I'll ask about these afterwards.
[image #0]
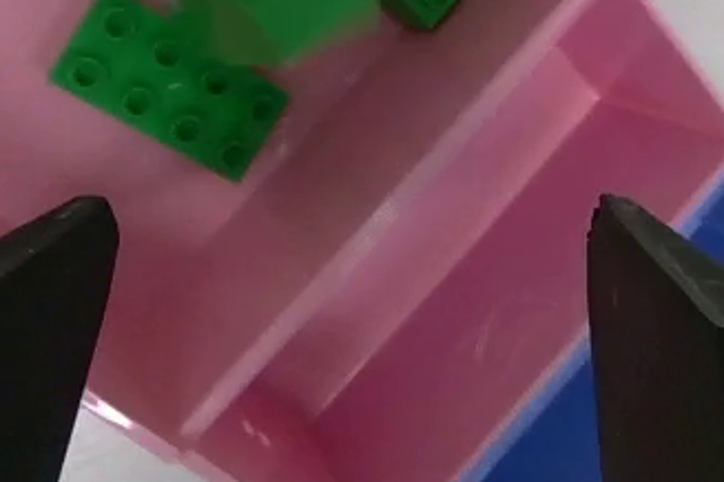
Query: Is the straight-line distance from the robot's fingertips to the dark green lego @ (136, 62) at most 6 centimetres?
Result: no
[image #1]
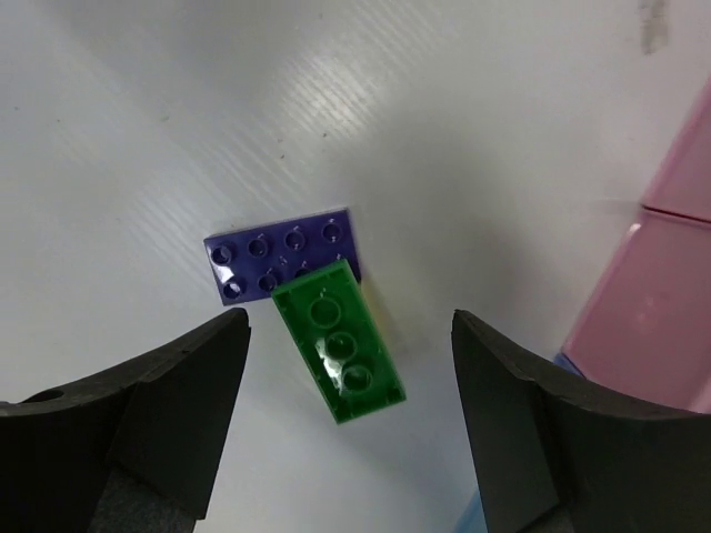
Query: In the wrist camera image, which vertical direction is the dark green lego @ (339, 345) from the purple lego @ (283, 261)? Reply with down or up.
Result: down
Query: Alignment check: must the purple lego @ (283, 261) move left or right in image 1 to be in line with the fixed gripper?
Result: right
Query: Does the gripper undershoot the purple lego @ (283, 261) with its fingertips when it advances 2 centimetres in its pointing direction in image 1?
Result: yes
